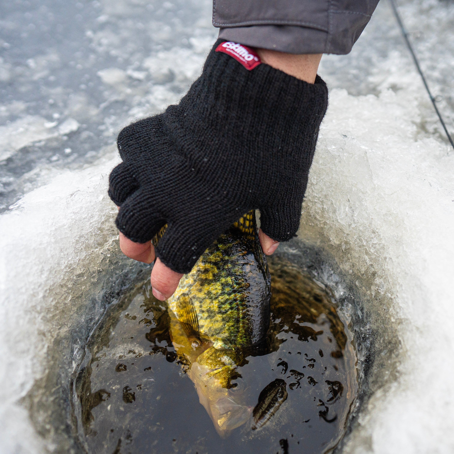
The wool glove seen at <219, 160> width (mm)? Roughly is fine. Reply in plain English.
The breadth of the wool glove seen at <219, 160> is about 114 millimeters.
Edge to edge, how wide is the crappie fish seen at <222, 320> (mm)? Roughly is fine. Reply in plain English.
A gripper closing on the crappie fish seen at <222, 320> needs an opening of about 79 millimeters.
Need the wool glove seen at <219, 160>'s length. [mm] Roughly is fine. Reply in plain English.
Along its longest axis, the wool glove seen at <219, 160> measures 170 millimeters.
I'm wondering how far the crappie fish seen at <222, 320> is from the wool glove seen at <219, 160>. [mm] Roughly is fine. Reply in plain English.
The vector from the wool glove seen at <219, 160> to the crappie fish seen at <222, 320> has a length of 136 millimeters.
